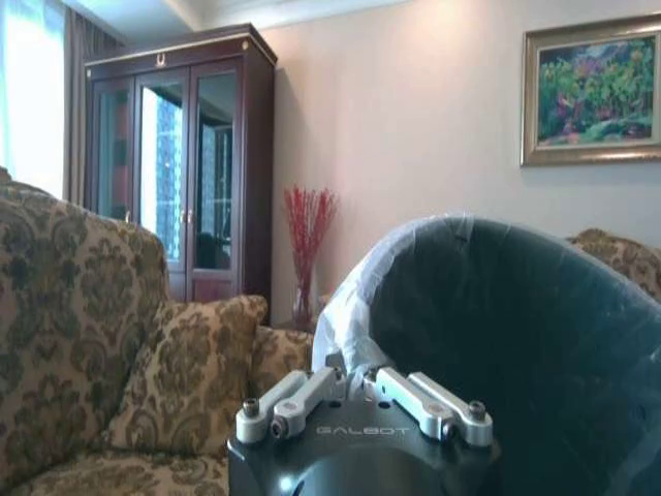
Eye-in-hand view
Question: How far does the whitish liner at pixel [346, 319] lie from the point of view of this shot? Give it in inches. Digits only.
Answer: 7.6

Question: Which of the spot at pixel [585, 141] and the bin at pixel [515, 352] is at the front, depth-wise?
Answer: bin at pixel [515, 352]

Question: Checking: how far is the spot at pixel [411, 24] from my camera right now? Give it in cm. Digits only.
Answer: 239.5

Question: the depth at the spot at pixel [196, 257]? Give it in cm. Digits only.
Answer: 239.3

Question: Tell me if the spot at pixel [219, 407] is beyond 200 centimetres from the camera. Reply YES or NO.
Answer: NO

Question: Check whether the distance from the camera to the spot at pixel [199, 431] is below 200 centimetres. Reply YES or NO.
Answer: YES

